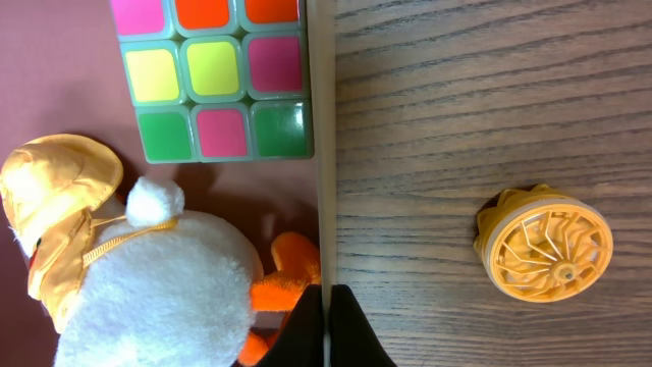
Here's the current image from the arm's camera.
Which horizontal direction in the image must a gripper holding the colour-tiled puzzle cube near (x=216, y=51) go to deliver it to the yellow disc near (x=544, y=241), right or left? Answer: right
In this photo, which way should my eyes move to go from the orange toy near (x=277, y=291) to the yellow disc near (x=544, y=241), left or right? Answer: right
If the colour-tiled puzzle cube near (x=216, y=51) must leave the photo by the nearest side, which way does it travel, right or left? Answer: left
